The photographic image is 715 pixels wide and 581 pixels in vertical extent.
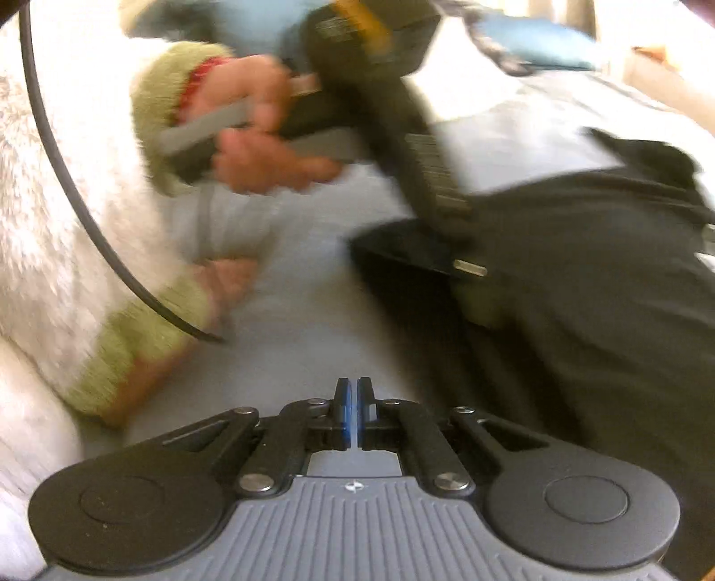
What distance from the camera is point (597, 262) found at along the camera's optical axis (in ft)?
0.691

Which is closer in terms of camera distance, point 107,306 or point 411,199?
point 411,199

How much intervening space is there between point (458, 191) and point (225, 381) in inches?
6.91

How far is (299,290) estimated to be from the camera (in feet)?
0.777

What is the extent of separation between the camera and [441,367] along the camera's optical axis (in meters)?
0.187

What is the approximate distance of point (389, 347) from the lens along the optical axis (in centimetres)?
20.1

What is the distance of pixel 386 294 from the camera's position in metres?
0.222

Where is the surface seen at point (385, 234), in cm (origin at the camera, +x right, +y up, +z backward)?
(2.2, 5.1, -24.3)

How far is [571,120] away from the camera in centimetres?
37.7

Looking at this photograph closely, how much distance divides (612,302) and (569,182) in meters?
0.151

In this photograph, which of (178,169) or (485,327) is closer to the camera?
(178,169)

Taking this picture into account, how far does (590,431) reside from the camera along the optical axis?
0.144 meters

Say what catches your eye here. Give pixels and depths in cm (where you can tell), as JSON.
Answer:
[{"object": "black cable", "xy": [67, 178]}, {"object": "T-shirt", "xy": [581, 291], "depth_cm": 19.9}]

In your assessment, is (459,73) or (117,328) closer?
(117,328)

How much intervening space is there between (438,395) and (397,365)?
1.17 inches

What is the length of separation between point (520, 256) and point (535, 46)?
2.655 feet

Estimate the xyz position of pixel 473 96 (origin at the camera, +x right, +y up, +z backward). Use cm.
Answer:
(17.0, 30.1, -39.6)

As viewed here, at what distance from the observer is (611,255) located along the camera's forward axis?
21.2cm
